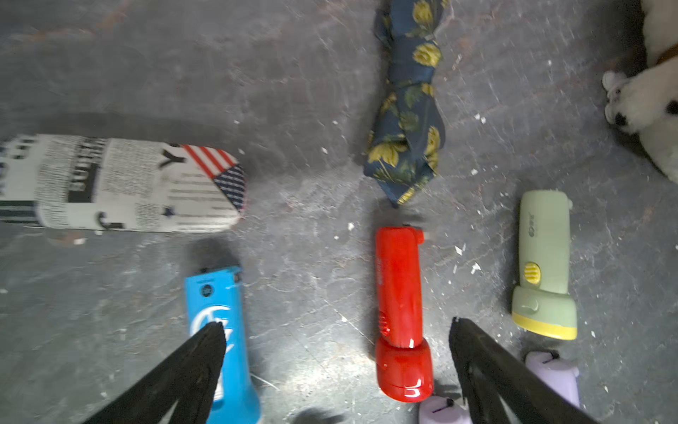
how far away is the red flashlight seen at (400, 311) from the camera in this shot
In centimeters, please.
The camera is 18.3cm from the red flashlight seen at (400, 311).

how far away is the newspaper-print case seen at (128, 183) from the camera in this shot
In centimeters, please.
The camera is 15.4cm from the newspaper-print case seen at (128, 183).

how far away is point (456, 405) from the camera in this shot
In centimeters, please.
The camera is 20.6cm from point (456, 405).

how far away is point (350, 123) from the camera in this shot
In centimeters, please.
The camera is 21.8cm from point (350, 123).

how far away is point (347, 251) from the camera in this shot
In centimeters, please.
The camera is 21.3cm from point (347, 251).

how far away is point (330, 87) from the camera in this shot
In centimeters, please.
The camera is 21.7cm from point (330, 87).

